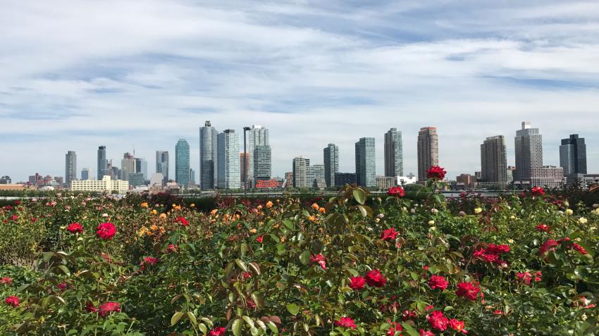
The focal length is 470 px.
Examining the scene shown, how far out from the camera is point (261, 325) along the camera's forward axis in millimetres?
2557

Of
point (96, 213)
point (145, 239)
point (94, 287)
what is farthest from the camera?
point (96, 213)

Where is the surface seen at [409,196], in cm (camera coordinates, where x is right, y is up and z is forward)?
(360, -93, 1561)

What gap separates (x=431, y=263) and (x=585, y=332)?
1320 millimetres

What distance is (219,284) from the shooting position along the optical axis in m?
3.10

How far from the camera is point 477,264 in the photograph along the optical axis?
4969 mm

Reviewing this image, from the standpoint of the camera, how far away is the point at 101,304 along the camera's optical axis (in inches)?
123

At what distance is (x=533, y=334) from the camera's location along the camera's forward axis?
2.89 m

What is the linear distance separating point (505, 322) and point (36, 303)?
3064mm

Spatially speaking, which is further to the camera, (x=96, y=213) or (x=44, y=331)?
(x=96, y=213)

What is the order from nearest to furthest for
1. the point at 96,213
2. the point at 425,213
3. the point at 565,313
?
the point at 565,313 → the point at 425,213 → the point at 96,213

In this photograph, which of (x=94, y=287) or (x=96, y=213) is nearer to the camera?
(x=94, y=287)

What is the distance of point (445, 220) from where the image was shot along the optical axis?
5.89 m

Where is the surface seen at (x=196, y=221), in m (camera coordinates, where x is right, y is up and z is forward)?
(-1.55, -0.81, 7.18)

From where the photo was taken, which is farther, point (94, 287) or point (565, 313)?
point (94, 287)

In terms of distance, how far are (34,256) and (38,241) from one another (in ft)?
1.10

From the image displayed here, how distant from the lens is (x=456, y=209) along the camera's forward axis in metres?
9.91

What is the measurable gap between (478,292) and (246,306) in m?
1.51

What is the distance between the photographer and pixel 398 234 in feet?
14.2

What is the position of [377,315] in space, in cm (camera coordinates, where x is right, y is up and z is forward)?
(52, -98, 315)

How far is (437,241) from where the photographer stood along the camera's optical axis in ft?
11.8

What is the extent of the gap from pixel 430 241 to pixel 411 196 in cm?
1216

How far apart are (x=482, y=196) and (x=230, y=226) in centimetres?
908
